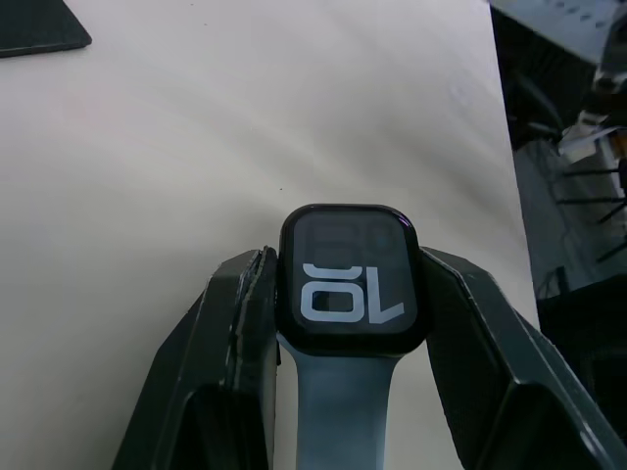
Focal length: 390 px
Between point 265,279 and point 234,104, the one closer to the camera is point 265,279.
Between point 199,208 and point 401,195, the lens is nearest to point 199,208.
In camera coordinates, point 428,144 has a depth of 222 millimetres.
